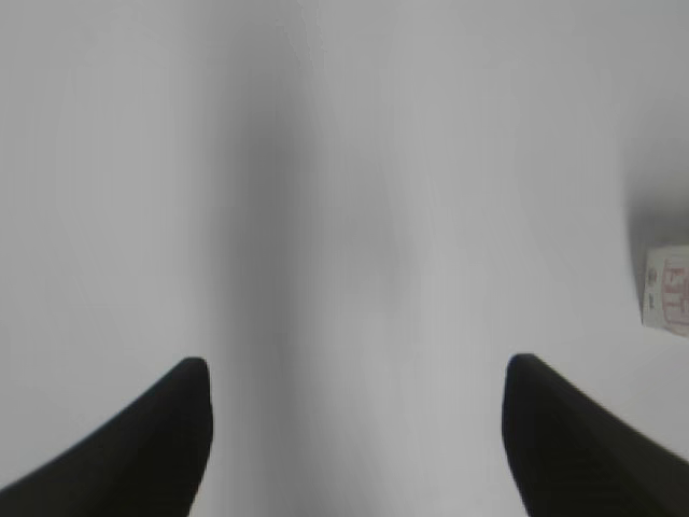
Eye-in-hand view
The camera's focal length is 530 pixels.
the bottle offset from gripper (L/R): 180 millimeters to the right
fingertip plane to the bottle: 178 millimeters
